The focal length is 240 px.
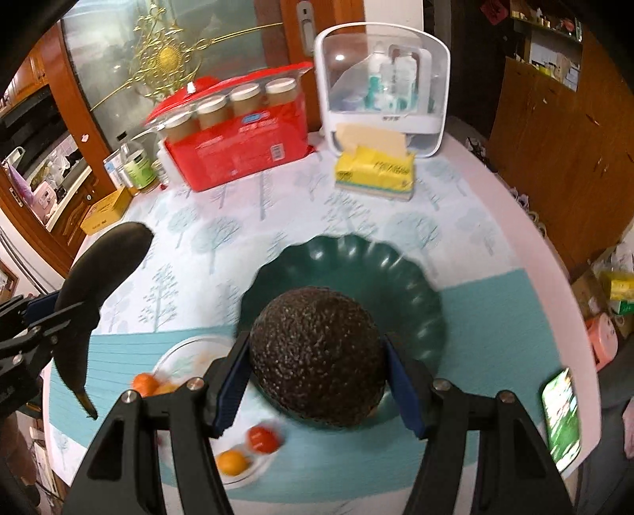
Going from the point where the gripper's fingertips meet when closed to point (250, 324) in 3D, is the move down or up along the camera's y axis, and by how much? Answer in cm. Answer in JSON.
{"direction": "down", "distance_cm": 2.5}

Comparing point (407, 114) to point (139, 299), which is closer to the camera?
point (139, 299)

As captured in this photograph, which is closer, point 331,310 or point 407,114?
point 331,310

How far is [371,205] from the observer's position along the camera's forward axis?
38.5 centimetres

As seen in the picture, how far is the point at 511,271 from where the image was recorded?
0.286 metres

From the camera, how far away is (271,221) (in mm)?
391

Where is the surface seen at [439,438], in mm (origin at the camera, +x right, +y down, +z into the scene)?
(35, 47, 50)

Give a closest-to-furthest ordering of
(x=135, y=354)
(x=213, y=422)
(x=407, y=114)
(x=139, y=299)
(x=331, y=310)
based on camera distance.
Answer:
(x=213, y=422)
(x=331, y=310)
(x=135, y=354)
(x=139, y=299)
(x=407, y=114)

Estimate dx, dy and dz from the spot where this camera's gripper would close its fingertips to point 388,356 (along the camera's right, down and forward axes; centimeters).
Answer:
(3.1, 0.2, -2.6)

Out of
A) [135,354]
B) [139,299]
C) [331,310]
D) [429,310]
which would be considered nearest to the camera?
[331,310]

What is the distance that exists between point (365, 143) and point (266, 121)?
0.612ft

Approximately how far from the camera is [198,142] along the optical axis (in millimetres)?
365

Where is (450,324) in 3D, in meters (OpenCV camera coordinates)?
(0.163, 0.064, 0.262)

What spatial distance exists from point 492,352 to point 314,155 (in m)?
0.499

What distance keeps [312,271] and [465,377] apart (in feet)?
0.772

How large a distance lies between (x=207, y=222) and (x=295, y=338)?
39.6cm

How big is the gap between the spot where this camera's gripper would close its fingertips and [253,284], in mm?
187

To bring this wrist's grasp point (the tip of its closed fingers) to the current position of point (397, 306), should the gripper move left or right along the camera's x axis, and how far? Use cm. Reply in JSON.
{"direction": "right", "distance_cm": 9.3}

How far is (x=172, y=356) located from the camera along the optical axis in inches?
10.88

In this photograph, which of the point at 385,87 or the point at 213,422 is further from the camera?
the point at 385,87

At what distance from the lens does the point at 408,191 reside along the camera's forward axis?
363 mm

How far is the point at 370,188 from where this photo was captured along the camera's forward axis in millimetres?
387

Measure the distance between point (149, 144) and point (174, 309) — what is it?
1.559 feet

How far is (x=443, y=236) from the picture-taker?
0.335 m

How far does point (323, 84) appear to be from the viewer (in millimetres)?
338

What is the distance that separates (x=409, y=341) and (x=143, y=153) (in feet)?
2.350

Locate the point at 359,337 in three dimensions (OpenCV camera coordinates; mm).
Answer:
(17, 27, 96)
